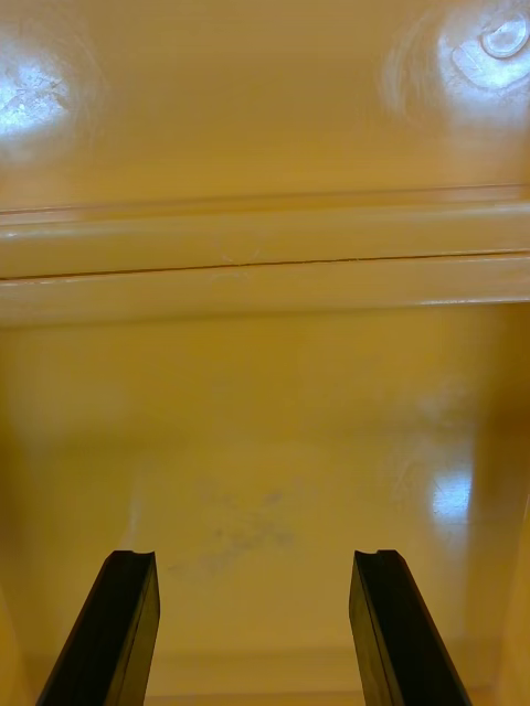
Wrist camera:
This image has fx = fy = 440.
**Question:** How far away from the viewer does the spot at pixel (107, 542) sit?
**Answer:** 243 mm from the camera.

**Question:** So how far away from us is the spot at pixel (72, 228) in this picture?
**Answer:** The camera is 130 mm from the spot at pixel (72, 228).

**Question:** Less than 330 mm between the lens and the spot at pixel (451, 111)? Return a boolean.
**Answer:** True

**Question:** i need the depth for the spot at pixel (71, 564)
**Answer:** I'd estimate 248 mm.

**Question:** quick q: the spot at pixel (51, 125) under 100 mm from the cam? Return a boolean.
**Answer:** False

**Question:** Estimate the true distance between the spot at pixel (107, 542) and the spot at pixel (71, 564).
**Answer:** That's roughly 28 mm.

